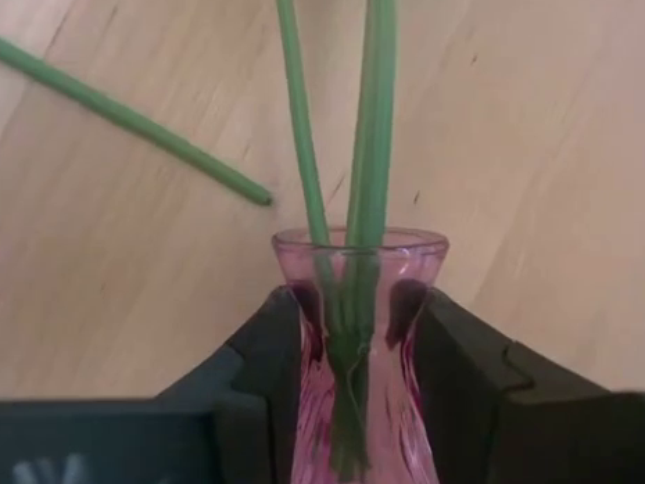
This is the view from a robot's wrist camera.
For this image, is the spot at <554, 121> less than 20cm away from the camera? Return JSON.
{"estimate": true}

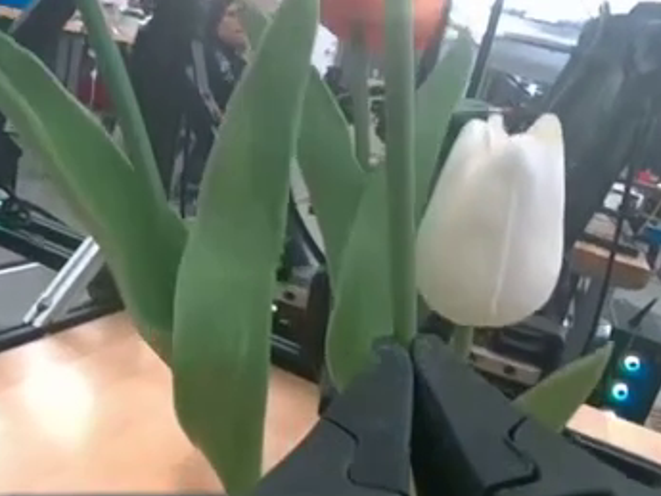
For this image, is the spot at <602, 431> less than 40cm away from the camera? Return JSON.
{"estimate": false}

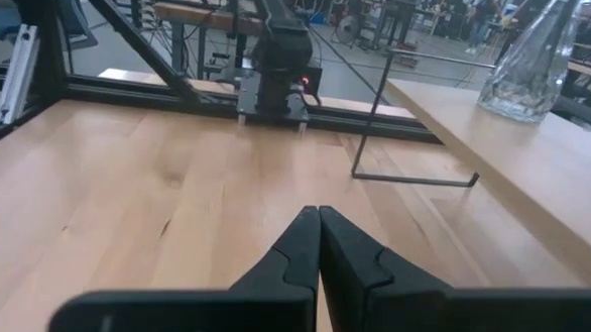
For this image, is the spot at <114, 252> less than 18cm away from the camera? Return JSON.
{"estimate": false}

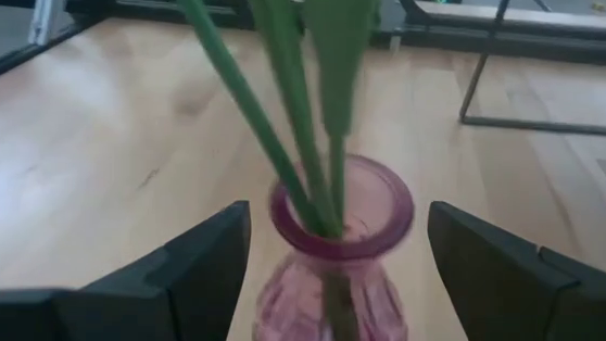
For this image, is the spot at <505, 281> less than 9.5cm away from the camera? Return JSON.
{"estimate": true}

